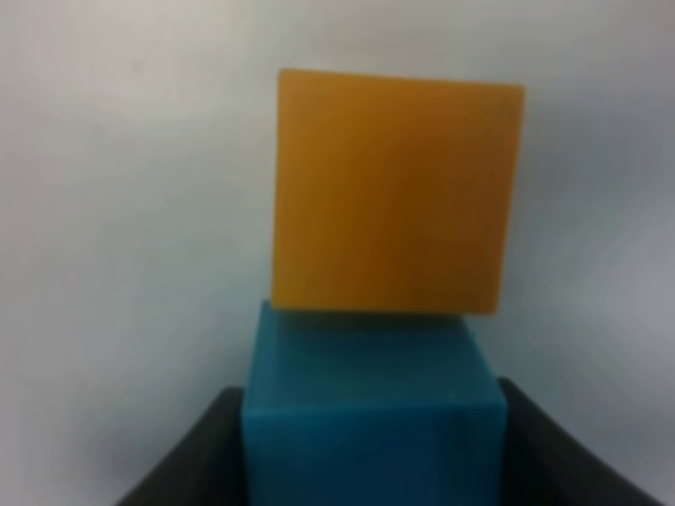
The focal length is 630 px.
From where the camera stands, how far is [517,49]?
5.76 inches

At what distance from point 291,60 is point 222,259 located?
0.048 m

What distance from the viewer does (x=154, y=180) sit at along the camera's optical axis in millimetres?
144

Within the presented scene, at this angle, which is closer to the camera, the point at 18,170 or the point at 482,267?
the point at 482,267

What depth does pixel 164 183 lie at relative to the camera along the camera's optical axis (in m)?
0.144

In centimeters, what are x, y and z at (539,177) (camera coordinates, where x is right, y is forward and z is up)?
(5.0, 15.5, 1.9)

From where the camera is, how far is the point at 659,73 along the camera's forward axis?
15.2 cm

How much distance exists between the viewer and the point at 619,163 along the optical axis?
0.157 meters

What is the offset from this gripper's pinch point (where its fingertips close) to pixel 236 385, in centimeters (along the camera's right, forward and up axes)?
(-2.9, 3.9, -0.1)

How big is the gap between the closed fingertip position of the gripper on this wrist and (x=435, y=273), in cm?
3.1

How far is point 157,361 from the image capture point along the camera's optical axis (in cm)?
15.5

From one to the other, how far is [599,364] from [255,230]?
0.096 m

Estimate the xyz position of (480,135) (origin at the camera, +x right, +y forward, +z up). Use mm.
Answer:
(26, 113, 22)

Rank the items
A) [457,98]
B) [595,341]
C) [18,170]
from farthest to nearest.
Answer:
1. [595,341]
2. [18,170]
3. [457,98]

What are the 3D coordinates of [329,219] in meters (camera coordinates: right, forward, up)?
(-0.001, 0.114, 0.007)

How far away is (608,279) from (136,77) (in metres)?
0.123

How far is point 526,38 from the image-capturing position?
0.479 feet

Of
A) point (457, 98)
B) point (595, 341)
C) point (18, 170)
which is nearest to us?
point (457, 98)

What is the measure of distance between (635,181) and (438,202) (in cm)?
7.1

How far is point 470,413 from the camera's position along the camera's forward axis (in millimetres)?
110

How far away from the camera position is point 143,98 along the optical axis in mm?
139

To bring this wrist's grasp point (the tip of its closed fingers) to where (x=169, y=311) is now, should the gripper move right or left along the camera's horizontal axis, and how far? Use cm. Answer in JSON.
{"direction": "left", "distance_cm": 4.4}

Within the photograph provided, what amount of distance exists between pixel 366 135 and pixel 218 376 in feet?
0.253

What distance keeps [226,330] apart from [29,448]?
56mm

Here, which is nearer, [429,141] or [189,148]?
[429,141]

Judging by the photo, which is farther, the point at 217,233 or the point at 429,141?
the point at 217,233
